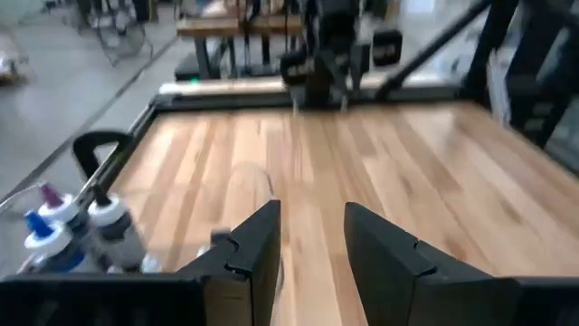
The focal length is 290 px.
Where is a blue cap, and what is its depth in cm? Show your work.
Position in the image: (37, 225)
Edges: (25, 214), (47, 236)
Apparent size = √((47 − 25)² + (236 − 214)²) = 31 px
Actual size ≈ 2.4 cm
Depth = focal length × actual size / apparent size = 290 × 2.4 / 31 = 22.5 cm
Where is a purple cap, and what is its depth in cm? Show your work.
Position in the image: (51, 195)
Edges: (45, 184), (56, 206)
Apparent size = √((56 − 45)² + (206 − 184)²) = 25 px
Actual size ≈ 2.3 cm
Depth = focal length × actual size / apparent size = 290 × 2.3 / 25 = 26.7 cm
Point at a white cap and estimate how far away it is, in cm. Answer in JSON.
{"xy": [105, 214], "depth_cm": 27.6}
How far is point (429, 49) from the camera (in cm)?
63.4
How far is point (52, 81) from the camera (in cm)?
291.2
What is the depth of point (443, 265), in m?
0.061
